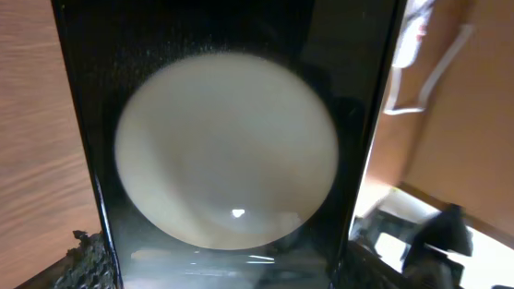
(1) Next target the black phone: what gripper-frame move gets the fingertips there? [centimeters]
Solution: Right: 1.2 cm, up: 6.5 cm, back: 0.2 cm
